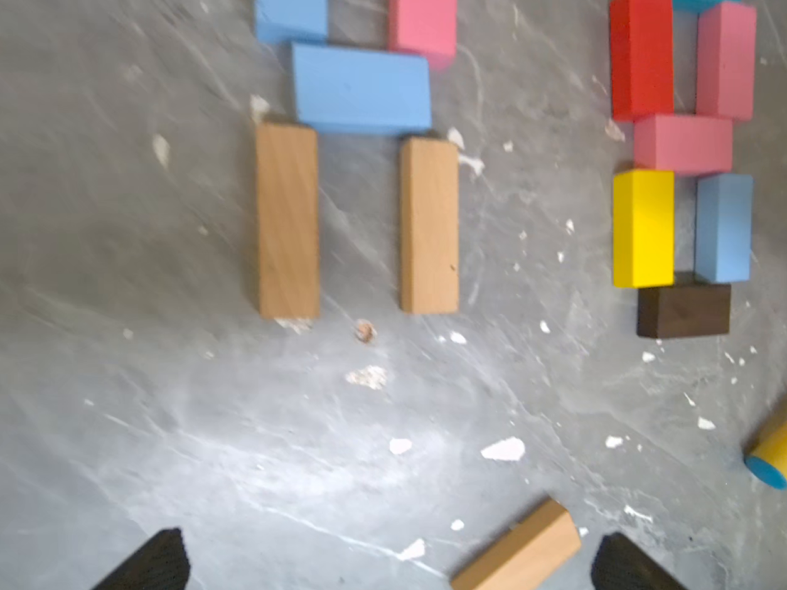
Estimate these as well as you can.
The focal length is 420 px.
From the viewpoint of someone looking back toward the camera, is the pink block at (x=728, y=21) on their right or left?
left
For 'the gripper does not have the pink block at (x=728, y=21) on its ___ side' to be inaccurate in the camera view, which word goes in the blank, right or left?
right
